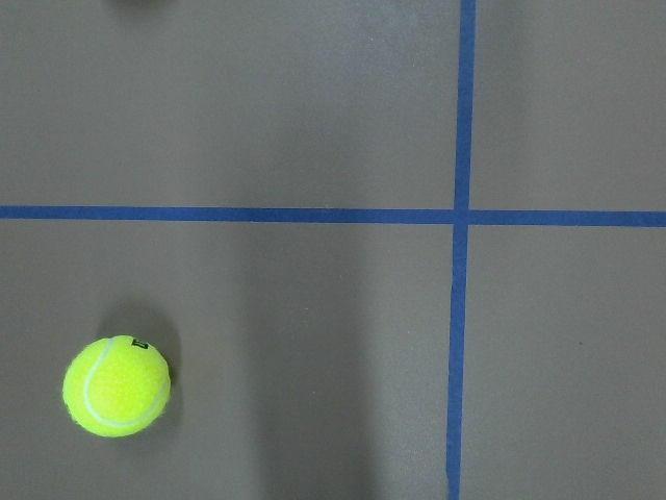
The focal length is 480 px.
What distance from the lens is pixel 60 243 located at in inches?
14.53

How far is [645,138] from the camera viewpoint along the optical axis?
312 millimetres

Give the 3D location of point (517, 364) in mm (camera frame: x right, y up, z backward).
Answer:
(127, -80, -330)

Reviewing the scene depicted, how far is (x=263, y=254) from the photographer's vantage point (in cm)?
34.9

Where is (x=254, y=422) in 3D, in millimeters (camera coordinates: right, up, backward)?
(-58, -129, -357)

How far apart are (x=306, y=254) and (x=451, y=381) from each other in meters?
0.135

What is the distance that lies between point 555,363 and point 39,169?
405 millimetres

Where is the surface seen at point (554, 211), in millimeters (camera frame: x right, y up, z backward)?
(148, 24, -321)

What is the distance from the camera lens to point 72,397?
0.304 m

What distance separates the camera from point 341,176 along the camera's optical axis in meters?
0.339

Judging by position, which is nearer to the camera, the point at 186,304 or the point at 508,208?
the point at 508,208

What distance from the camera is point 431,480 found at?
1.121ft

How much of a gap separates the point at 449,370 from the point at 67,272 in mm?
296

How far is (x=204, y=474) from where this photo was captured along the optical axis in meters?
0.364

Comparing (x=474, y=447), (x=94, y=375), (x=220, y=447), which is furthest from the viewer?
(x=220, y=447)

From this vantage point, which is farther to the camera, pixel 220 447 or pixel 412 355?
pixel 220 447

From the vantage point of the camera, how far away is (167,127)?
354 mm

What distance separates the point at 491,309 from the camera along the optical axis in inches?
13.01

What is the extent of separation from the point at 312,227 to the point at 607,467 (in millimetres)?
260

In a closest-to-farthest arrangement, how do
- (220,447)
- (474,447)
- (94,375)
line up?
(94,375) < (474,447) < (220,447)

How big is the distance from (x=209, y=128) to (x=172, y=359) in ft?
0.573

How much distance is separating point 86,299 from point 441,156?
286 millimetres
